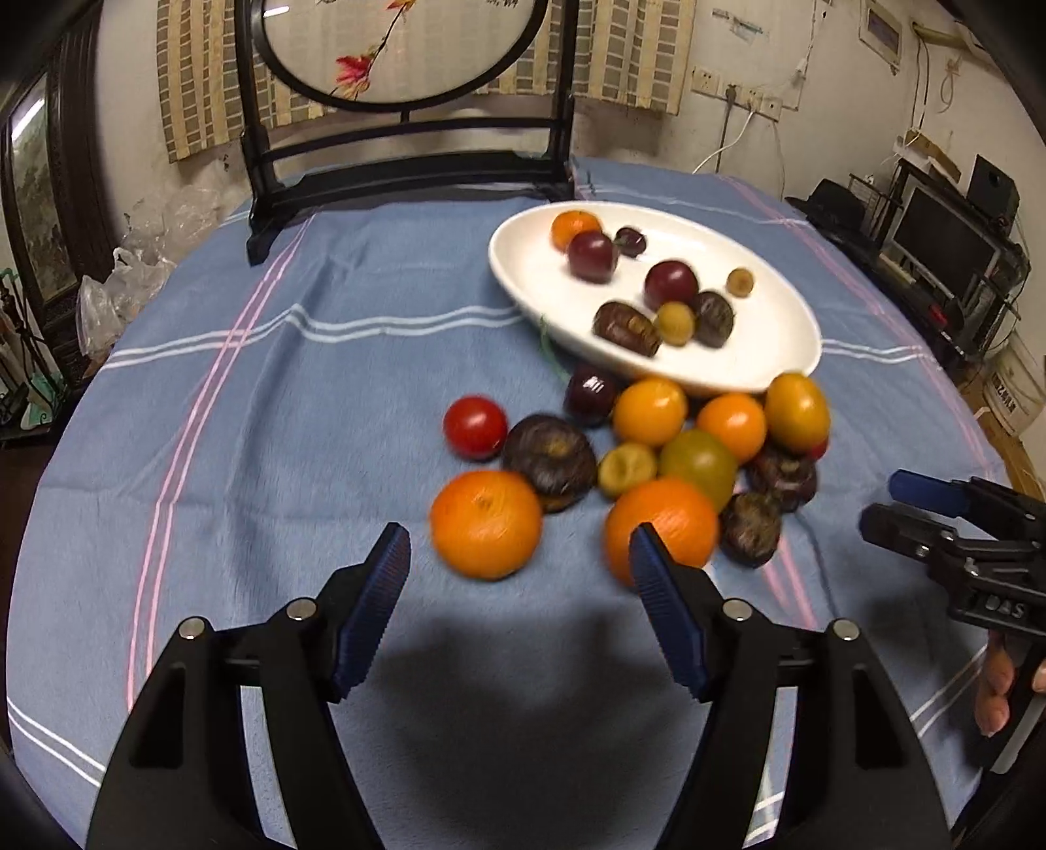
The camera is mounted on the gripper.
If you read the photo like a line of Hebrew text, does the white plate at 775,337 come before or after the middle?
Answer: before
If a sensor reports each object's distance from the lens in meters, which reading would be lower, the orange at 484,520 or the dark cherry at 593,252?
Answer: the orange
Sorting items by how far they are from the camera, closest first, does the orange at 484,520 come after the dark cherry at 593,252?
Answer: no
